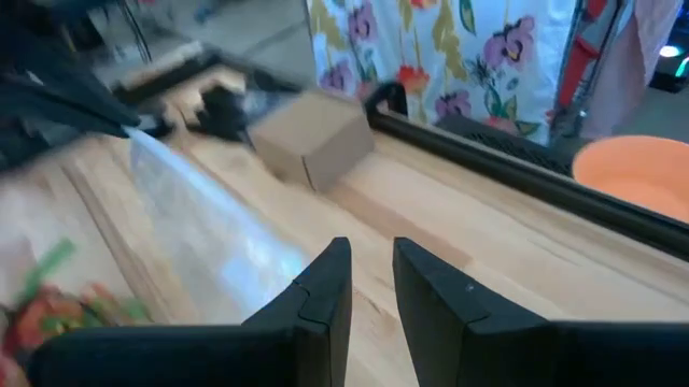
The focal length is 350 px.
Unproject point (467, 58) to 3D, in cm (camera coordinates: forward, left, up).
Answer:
(118.4, -42.7, 45.9)

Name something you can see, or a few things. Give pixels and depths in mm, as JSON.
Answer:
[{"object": "cardboard box", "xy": [313, 140], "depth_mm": 391}]

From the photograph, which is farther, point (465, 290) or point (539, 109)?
point (539, 109)

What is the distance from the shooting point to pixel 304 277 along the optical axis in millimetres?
76

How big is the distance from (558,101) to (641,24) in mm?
456

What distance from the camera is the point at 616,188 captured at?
0.413 m

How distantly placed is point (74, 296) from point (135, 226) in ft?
0.313

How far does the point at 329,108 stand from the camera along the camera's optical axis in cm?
43.2

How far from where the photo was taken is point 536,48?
1002mm

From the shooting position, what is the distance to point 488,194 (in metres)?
0.361

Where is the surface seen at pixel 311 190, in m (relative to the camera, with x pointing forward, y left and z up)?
(0.409, 0.036, 0.002)

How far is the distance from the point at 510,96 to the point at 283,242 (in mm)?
1063

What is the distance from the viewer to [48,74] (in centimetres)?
17.5

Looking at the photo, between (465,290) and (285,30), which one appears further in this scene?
(285,30)

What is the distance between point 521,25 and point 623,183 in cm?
77.4

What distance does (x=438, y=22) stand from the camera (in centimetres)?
118.6

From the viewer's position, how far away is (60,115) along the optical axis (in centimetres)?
18.2

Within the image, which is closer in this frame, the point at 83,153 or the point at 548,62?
the point at 83,153
